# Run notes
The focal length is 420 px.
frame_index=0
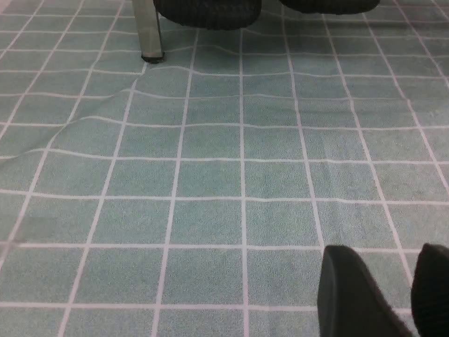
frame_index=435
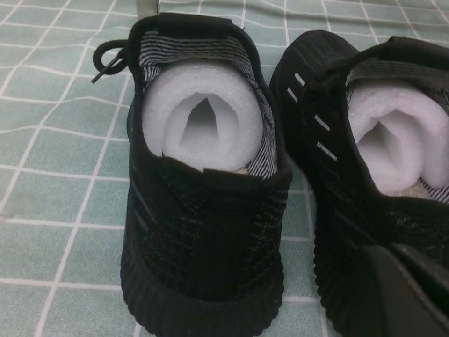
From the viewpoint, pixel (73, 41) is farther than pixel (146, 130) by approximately eighteen centimetres.
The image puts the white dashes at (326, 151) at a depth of twenty-two centimetres.
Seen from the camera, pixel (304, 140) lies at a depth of twenty-six centimetres.
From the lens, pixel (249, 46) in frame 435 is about twenty-one centimetres away.
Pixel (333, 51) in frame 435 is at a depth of thirty centimetres.
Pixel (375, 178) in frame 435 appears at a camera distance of twenty-six centimetres.
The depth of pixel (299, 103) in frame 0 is thirty-six centimetres.
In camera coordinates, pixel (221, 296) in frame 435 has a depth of nineteen centimetres.
